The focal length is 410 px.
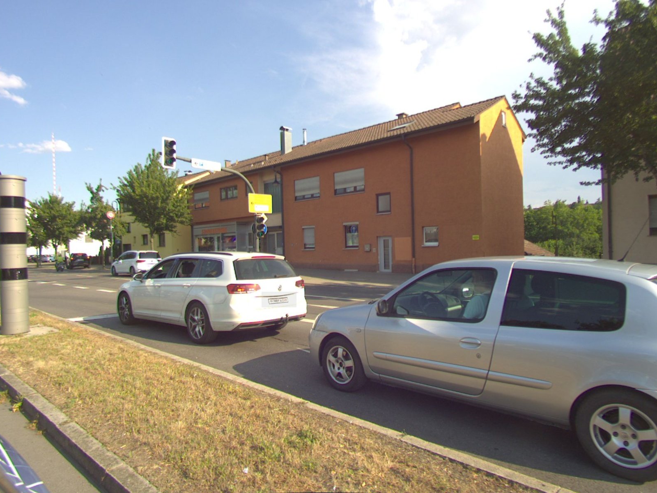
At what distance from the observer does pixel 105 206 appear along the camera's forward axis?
125ft

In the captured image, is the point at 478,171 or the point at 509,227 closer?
the point at 478,171

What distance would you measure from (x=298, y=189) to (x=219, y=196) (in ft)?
28.7

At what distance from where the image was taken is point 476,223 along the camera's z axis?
739 inches

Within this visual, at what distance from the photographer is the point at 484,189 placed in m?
18.8

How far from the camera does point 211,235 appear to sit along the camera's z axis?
3372cm

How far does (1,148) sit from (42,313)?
14.4ft

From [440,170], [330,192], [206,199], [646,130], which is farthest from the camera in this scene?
[206,199]

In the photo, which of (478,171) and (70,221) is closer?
(478,171)

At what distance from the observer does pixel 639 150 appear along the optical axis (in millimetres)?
10903

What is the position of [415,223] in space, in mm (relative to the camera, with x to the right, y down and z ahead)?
(4420, -1122, 20830)

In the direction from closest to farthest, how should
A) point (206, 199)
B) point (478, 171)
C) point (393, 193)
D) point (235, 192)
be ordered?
1. point (478, 171)
2. point (393, 193)
3. point (235, 192)
4. point (206, 199)

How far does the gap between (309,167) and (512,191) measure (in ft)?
38.8

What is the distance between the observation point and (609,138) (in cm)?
1164

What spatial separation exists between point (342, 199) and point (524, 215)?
399 inches

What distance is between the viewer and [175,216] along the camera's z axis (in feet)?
100

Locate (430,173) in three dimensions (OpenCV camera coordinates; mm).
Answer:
(5028, -3481, 20277)

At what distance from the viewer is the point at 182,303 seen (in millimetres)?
6701

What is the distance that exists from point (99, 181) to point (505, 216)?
1349 inches

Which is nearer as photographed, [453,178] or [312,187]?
[453,178]

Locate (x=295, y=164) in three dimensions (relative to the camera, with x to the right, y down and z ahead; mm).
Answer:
(-2116, -5033, 25943)

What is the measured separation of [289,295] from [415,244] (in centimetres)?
1507

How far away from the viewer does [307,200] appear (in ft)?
85.9
